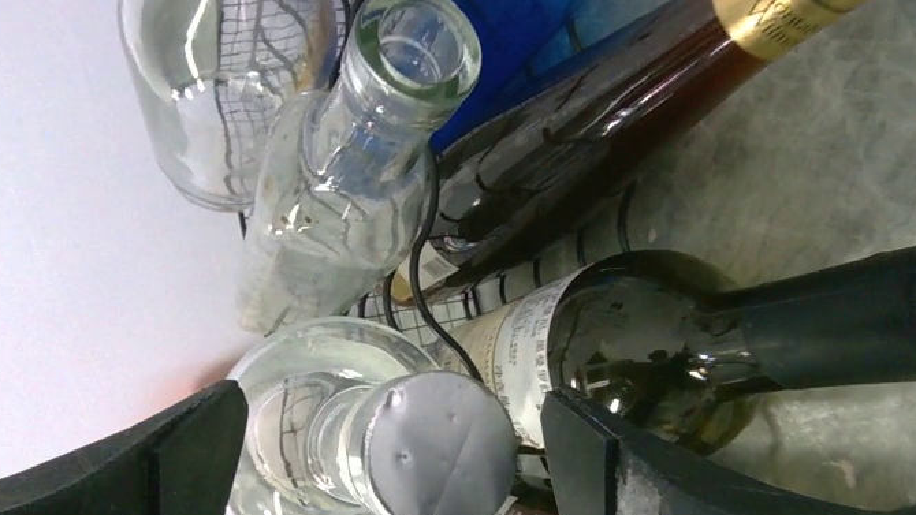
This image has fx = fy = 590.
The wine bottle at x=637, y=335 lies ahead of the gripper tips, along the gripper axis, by 3.0 cm.
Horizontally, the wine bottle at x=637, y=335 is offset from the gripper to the right.
